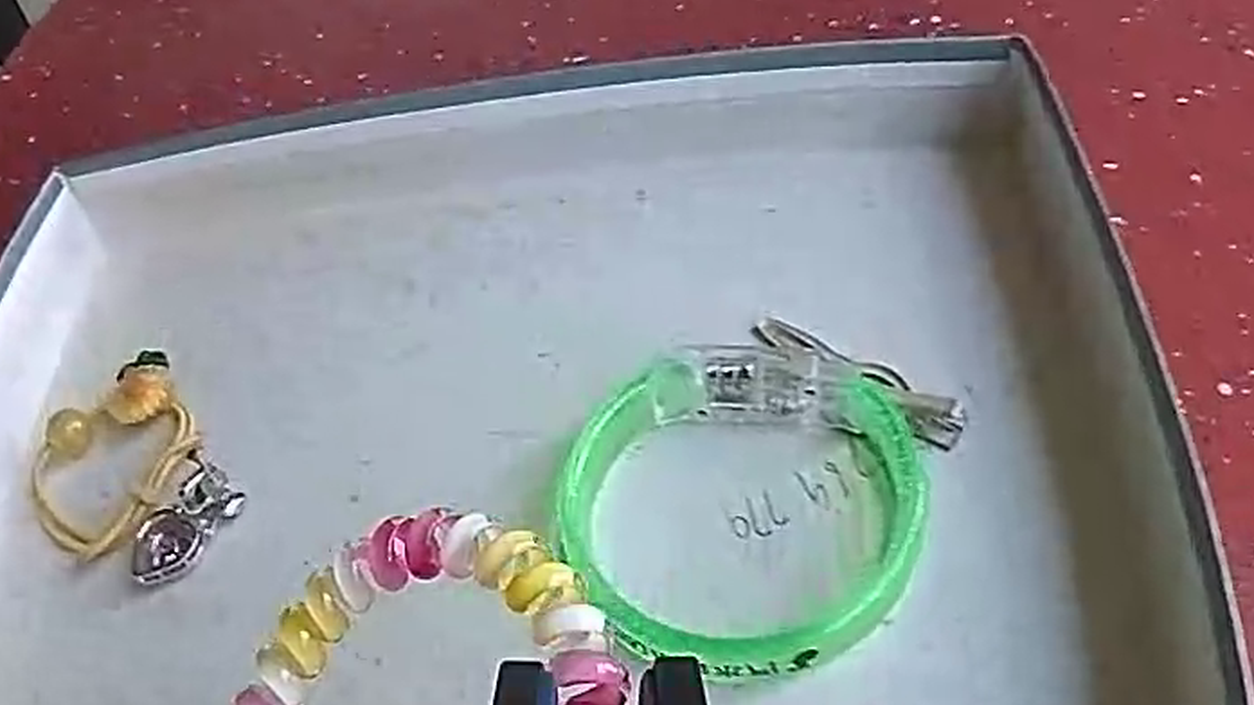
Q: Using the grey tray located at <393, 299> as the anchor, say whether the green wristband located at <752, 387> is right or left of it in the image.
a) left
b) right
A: b
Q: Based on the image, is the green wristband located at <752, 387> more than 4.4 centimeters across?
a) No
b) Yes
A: b
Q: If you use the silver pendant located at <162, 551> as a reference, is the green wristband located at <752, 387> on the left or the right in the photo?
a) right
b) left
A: a
